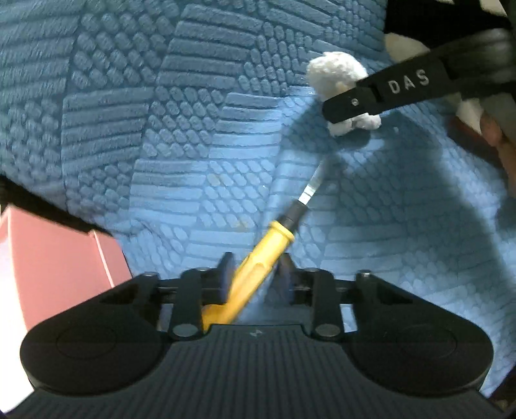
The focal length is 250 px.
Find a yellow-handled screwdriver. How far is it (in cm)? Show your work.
Pixel: (258, 264)
Endpoints: (260, 240), (280, 255)
Size in pixels = sqrt((280 - 260)^2 + (255 - 240)^2) = 25 px
Physical size: about 1.4 cm
Distance from the camera = focal length * physical size / size in pixels = 250 * 1.4 / 25 = 14.0 cm
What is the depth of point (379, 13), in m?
0.167
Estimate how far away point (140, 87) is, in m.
0.129
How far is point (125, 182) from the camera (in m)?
0.174
